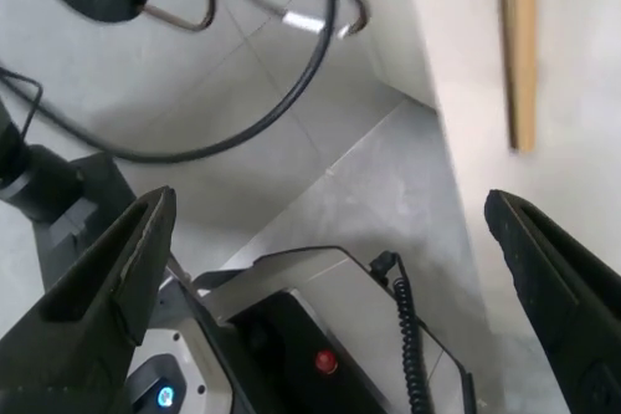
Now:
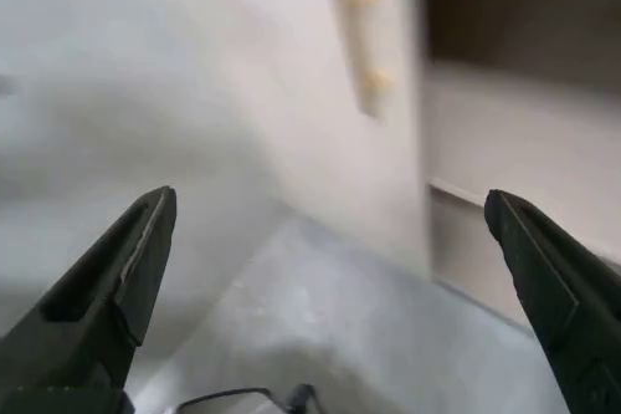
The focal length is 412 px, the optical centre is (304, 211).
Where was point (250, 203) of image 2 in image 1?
[352, 79]
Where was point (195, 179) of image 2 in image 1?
[296, 37]
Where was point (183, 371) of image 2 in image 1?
[266, 245]
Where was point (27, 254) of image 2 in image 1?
[129, 86]
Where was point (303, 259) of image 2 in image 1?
[403, 150]
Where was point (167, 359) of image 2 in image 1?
[253, 236]
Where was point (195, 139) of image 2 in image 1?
out of view
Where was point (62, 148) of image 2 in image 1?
out of view
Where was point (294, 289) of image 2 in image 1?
[390, 179]
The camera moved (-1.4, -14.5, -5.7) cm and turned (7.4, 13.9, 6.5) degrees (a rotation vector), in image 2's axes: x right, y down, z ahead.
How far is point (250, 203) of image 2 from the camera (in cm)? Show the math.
Same point in image 1: (352, 79)
Lens distortion: small
Corrected for the turn = (352, 79) rotated by (-7.4, -13.9, -6.5) degrees = (240, 136)
Shift in y = 136 - 203 = -67 px
Pixels from centre = 136 - 211 = -75 px
Depth = (focal length × move down - pixels from centre × move ahead) / shift = (412 × (-14.5) - (-75) × (-5.7)) / (-67) = (-5974 - 427.5) / (-67) = -6401.5 / (-67) = 95.5 cm
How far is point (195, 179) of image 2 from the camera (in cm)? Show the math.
Same point in image 1: (296, 37)
Lens distortion: small
Corrected for the turn = (296, 37) rotated by (-7.4, -13.9, -6.5) degrees = (179, 99)
Shift in y = 99 - 179 = -80 px
Pixels from centre = 99 - 211 = -112 px
Depth = (focal length × move down - pixels from centre × move ahead) / shift = (412 × (-14.5) - (-112) × (-5.7)) / (-80) = (-5974 - 638.4) / (-80) = -6612.4 / (-80) = 82.7 cm
